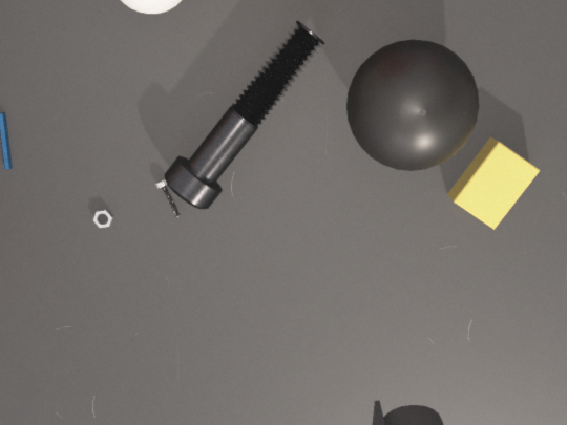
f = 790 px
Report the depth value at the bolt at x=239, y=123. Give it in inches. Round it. 16 in.
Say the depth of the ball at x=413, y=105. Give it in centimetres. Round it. Looks like 37 cm.
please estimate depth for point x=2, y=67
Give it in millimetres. The camera is 436 mm from point x=2, y=67.
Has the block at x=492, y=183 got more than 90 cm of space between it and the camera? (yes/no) No.
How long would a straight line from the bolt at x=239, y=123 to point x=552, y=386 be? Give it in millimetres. Close to 247 mm.
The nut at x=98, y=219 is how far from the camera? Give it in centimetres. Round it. I'd say 45 cm.
